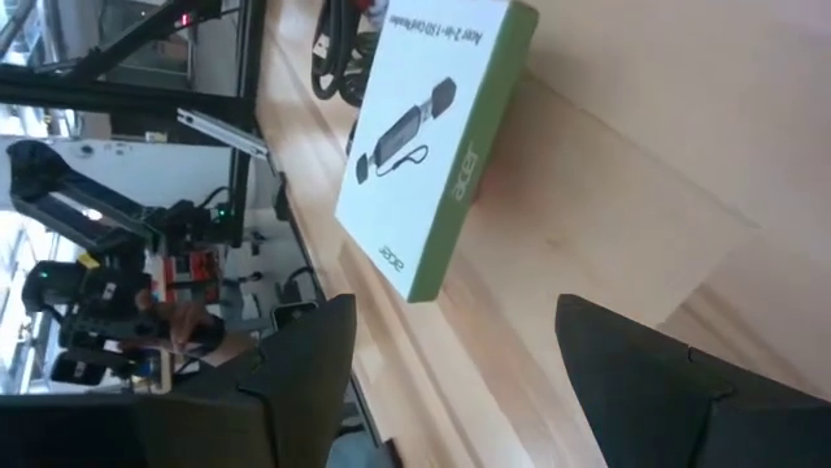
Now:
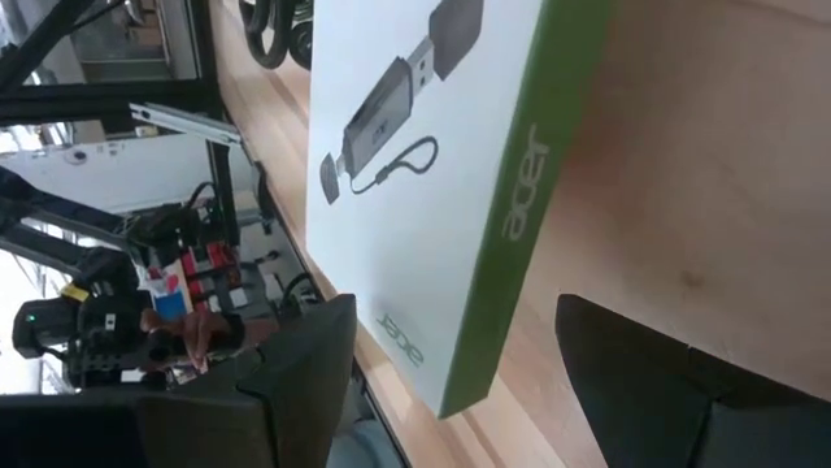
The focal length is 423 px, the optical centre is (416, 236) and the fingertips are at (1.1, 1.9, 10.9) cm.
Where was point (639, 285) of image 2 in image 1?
[526, 246]
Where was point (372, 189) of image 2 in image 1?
[389, 173]
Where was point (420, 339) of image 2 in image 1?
[404, 251]
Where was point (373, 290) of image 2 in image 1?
[381, 230]
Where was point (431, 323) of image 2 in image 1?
[409, 243]
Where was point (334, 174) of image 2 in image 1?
[366, 166]
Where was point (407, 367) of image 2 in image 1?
[393, 275]
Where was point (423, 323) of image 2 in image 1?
[408, 240]
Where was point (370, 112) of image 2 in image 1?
[395, 130]
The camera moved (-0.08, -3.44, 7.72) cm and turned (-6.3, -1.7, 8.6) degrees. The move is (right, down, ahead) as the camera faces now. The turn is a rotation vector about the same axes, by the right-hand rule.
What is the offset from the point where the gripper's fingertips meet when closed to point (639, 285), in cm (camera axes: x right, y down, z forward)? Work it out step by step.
Same point in image 1: (526, 246)
Lens distortion: small
Without the rotation = (526, 246) rotated by (6.3, 1.7, -8.6) degrees = (537, 182)
Shift in y = 182 - 285 = -103 px
Pixels from centre = 182 - 236 = -54 px
Depth = (focal length × move down - pixels from centre × move ahead) / shift = (423 × (-3.44) - (-54) × 7.72) / (-103) = (-1455.12 - (-416.88)) / (-103) = -1038.24 / (-103) = 10.1 cm
Right of the camera = (x - centre x) × depth / focal length = (639 - 416) × 10.1 / 423 = 5.3 cm
Down from the camera = (y - centre y) × depth / focal length = (285 - 236) × 10.1 / 423 = 1.2 cm
From the fingertips = (right, down, depth) - fingertips = (5.3, 1.2, 10.1) - (1.1, 1.9, 10.9) = (4.2, -0.7, -0.8) cm
Between the fingers? maybe
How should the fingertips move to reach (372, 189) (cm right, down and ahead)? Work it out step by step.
Same point in image 1: (389, 173)
Lens distortion: small
Without the rotation = (389, 173) rotated by (6.3, 1.7, -8.6) degrees = (388, 129)
Shift in y = 129 - 189 = -60 px
Pixels from centre = 129 - 236 = -107 px
Depth = (focal length × move down - pixels from centre × move ahead) / shift = (423 × (-3.44) - (-107) × 7.72) / (-60) = (-1455.12 - (-826.04)) / (-60) = -629.08 / (-60) = 10.5 cm
Right of the camera = (x - centre x) × depth / focal length = (372 - 416) × 10.5 / 423 = -1.1 cm
Down from the camera = (y - centre y) × depth / focal length = (189 - 236) × 10.5 / 423 = -1.2 cm
From the fingertips = (right, down, depth) - fingertips = (-1.1, -1.2, 10.5) - (1.1, 1.9, 10.9) = (-2.2, -3.1, -0.4) cm
Between the fingers? no
